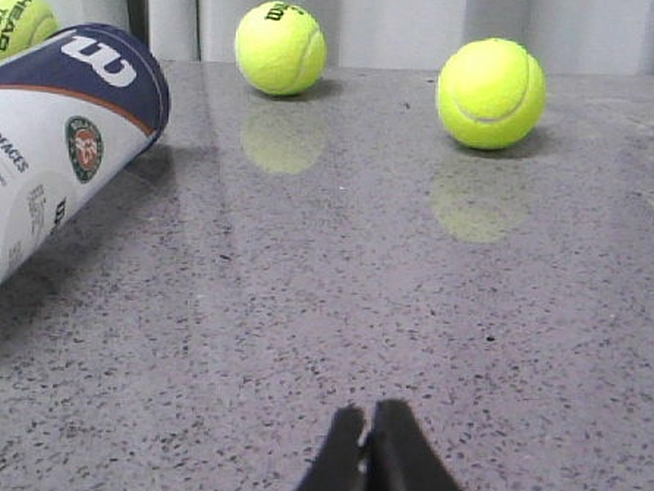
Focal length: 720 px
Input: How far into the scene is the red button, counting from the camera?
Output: I don't see a red button.
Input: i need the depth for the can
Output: Looks like 28.3cm.
